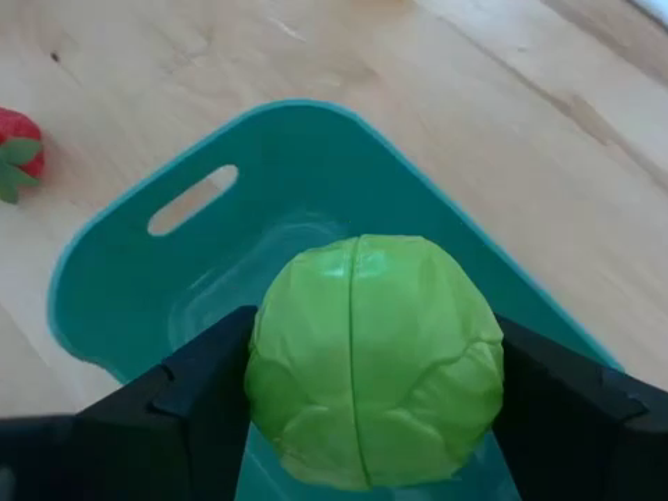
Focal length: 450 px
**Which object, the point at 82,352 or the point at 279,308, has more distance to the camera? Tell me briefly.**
Probably the point at 82,352.

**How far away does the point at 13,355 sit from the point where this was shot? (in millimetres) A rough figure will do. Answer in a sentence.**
The camera is 168 mm from the point at 13,355.

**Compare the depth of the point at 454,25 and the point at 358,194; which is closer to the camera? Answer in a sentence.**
That would be the point at 358,194.

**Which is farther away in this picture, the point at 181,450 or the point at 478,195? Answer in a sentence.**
The point at 478,195 sits farther back.

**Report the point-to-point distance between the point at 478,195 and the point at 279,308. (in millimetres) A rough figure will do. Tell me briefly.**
Around 137 mm, point to point.

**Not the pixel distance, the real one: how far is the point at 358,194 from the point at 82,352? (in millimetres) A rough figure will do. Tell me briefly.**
Straight line: 98 mm.

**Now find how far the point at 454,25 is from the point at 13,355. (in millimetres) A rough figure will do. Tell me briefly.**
Roughly 242 mm in a straight line.

